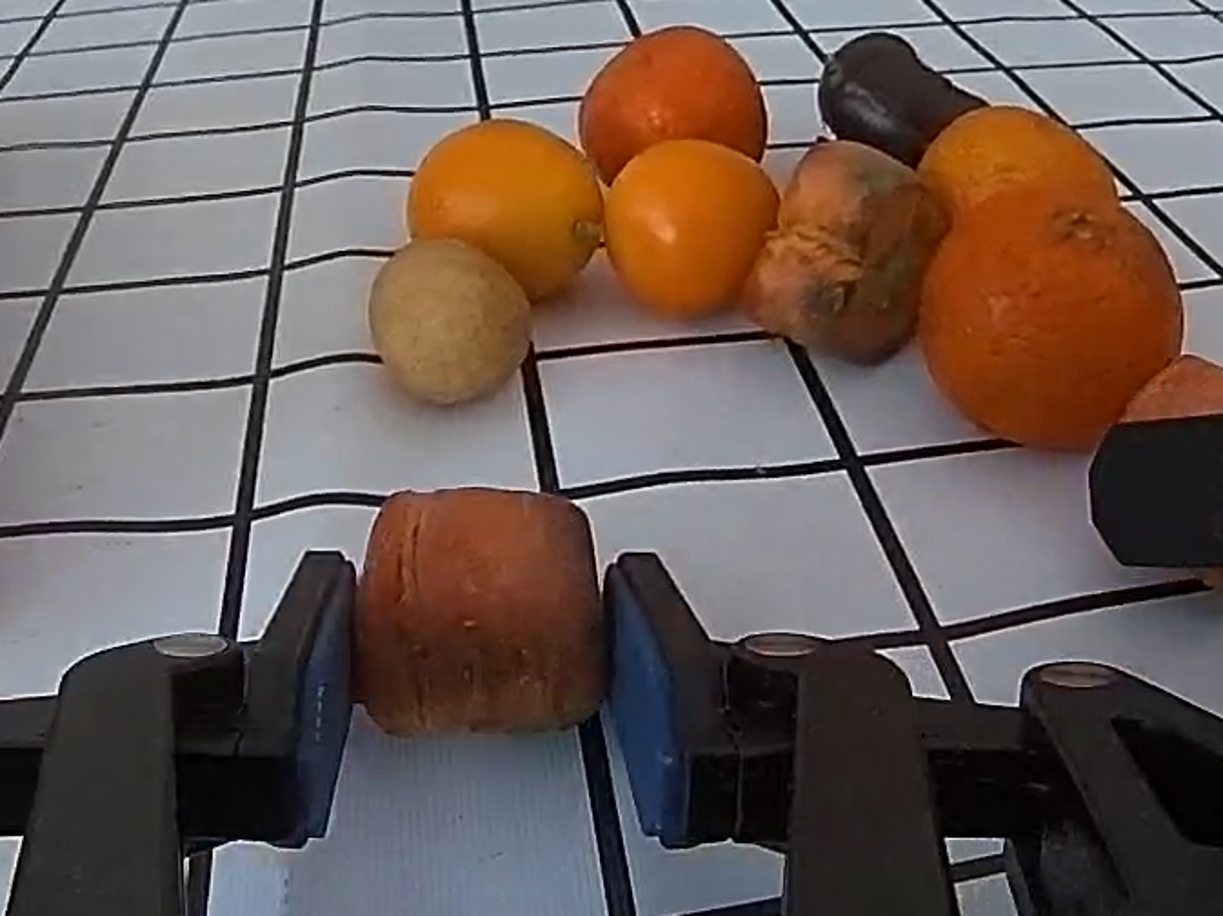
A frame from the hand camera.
If a robot mixed up left and right and fetched what it thought was the right one of the tan round fruit seen at (449, 320) and the shrivelled fruit seen at (849, 253) in this image, which would it bring, the shrivelled fruit seen at (849, 253) or the tan round fruit seen at (449, 320)?
the tan round fruit
Viewing this image upside down (turned, not mirrored), which side of the shrivelled fruit seen at (849, 253) is the tan round fruit seen at (449, 320) on, right or left?
right
